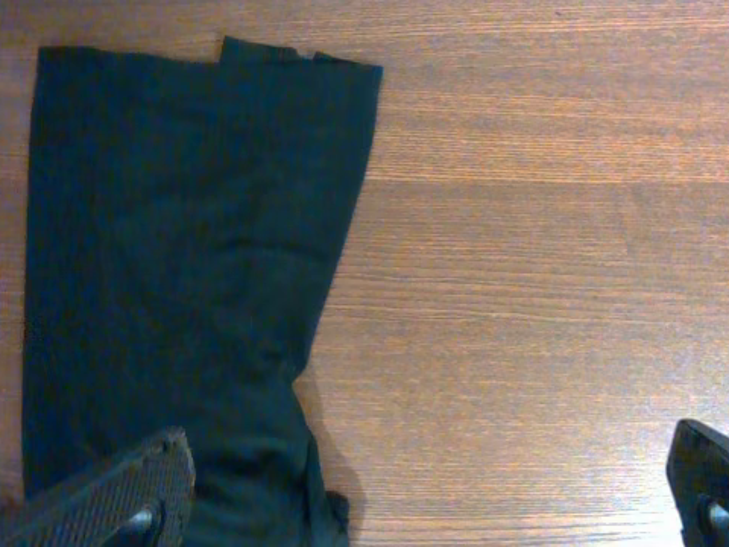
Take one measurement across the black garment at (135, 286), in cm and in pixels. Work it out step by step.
Actual size ≈ 22.5 cm
Endpoints: (26, 278), (323, 300)
Size in the image = √((323 - 26)² + (300 - 278)²) = 298 px
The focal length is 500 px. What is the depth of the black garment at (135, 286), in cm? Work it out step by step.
Depth = focal length · actual size / size in the image = 500 · 22.5 / 298 = 37.8 cm
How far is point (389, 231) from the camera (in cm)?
37.0
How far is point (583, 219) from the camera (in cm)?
36.8
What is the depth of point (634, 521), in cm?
35.0
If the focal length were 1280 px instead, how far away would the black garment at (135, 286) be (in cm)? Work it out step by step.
Depth = focal length · actual size / size in the image = 1280 · 22.5 / 298 = 96.6 cm
